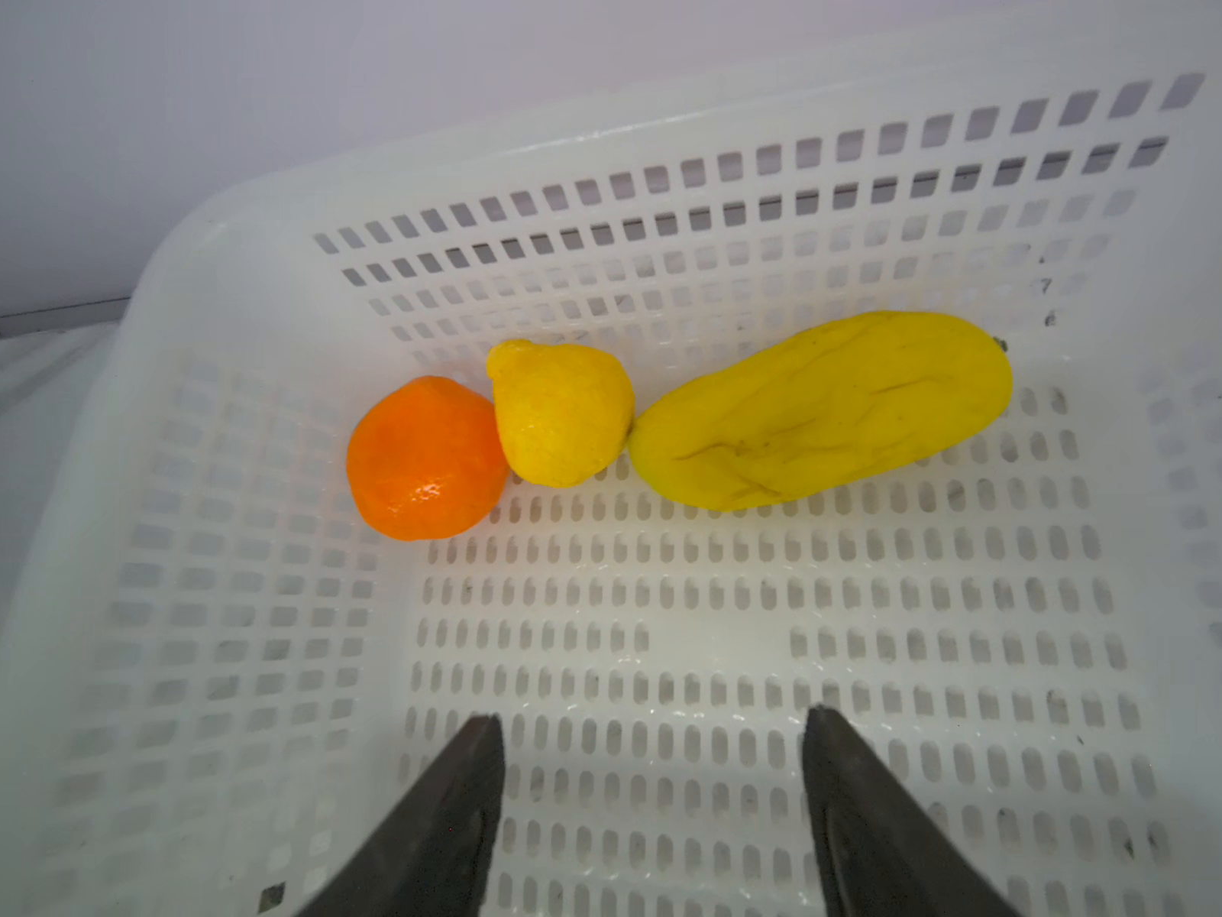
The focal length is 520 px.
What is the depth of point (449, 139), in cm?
15.5
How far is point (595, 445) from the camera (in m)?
0.185
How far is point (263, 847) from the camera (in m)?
0.170
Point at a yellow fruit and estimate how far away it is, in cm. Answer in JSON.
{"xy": [878, 387], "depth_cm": 15.9}
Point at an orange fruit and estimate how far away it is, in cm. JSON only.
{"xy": [425, 453], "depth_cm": 19.1}
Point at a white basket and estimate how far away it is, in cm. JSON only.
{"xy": [1087, 609], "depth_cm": 16.8}
